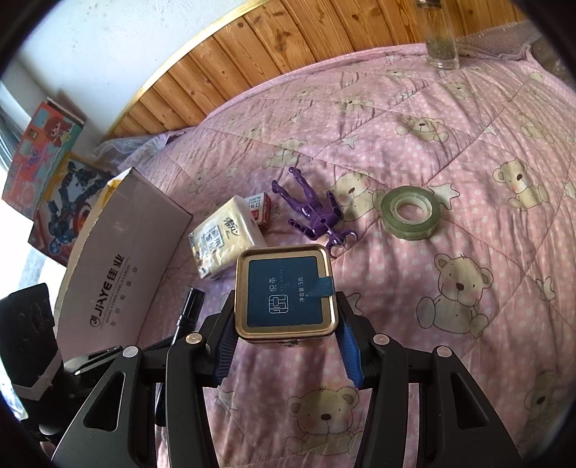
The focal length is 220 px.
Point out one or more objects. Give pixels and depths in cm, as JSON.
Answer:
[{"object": "gold tin", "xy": [286, 299], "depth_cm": 9.9}]

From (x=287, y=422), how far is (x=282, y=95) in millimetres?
513

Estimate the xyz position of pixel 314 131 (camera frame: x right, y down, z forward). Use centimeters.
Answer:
(3.9, -14.3, 27.0)

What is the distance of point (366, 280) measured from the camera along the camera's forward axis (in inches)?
5.89

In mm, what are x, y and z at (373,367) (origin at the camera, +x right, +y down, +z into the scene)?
(32, 46, 65)

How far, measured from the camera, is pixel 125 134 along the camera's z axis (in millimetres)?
656

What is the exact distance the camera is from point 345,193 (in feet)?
0.641

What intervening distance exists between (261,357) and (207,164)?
34.3 cm

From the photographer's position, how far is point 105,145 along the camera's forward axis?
0.621m

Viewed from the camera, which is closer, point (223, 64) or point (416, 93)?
point (416, 93)

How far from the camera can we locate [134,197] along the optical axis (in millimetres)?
228

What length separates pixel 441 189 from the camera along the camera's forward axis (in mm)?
148

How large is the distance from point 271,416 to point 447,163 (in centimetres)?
25.9

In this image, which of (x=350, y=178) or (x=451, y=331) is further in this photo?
(x=350, y=178)

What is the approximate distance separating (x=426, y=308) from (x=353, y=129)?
0.213 metres

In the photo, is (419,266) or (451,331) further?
(419,266)

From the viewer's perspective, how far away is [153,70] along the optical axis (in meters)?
0.419

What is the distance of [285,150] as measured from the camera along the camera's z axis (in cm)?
27.7
